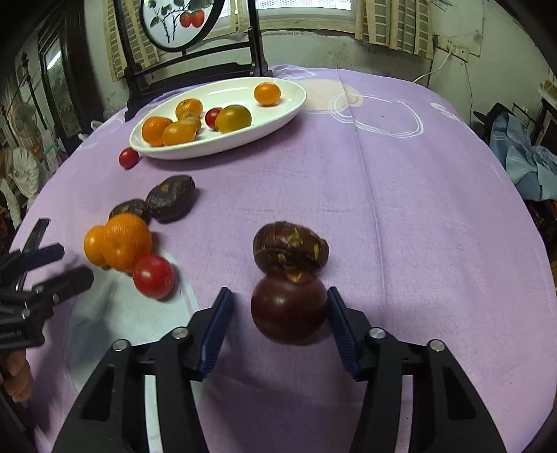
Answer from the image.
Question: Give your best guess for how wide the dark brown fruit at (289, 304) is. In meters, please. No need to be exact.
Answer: 0.04 m.

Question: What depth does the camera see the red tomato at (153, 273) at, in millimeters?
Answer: 115 mm.

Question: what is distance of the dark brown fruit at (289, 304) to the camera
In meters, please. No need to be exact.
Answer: 0.09 m.

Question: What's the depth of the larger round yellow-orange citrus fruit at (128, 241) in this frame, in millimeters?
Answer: 121 mm.

